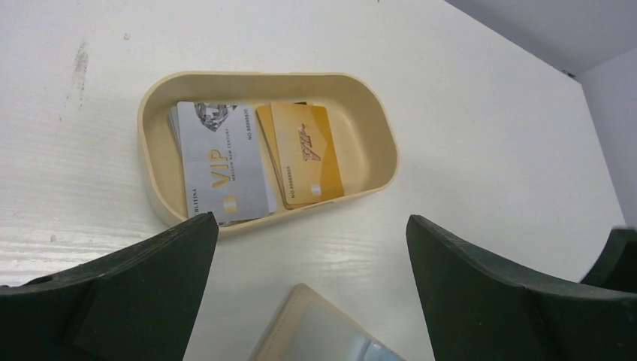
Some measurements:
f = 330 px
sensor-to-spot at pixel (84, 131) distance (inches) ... 7.8
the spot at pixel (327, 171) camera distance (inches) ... 10.6
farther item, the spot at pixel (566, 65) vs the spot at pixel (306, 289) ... spot at pixel (566, 65)
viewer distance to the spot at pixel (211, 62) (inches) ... 10.1
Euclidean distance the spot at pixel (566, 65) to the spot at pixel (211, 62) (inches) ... 29.6
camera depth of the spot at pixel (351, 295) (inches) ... 10.3
